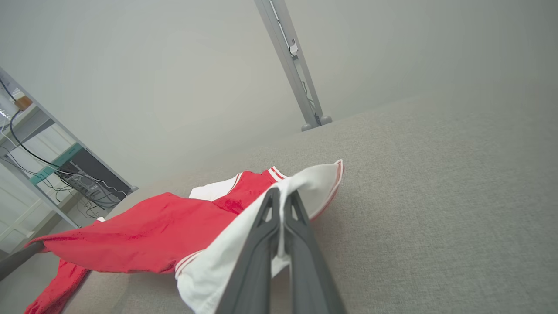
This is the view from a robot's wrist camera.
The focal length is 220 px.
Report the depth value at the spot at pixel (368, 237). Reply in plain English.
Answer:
I'd estimate 22.7 centimeters.
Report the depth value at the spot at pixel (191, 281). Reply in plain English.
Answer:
I'd estimate 13.0 centimeters.
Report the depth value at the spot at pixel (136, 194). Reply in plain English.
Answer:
I'd estimate 63.6 centimeters.
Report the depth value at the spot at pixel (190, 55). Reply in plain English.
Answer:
I'd estimate 65.5 centimeters.
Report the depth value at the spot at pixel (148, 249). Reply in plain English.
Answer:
I'd estimate 26.4 centimeters.
